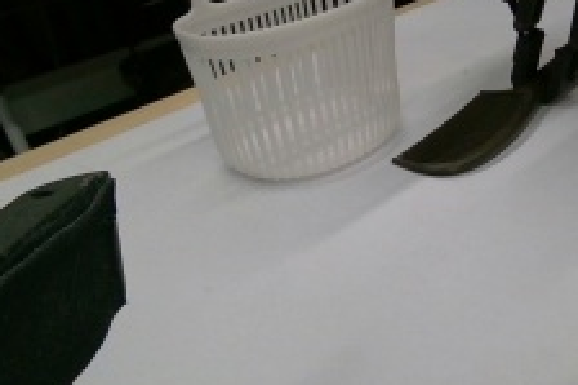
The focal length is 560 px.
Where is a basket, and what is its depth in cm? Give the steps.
Position in the image: (287, 50)
Opposite edges: (185, 50), (394, 38)
Apparent size = √((394 − 185)² + (50 − 38)²) = 209 px
Actual size ≈ 12.2 cm
Depth = focal length × actual size / apparent size = 560 × 12.2 / 209 = 32.7 cm
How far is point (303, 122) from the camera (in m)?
0.320
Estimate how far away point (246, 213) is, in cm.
32.1
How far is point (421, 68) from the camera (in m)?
0.485
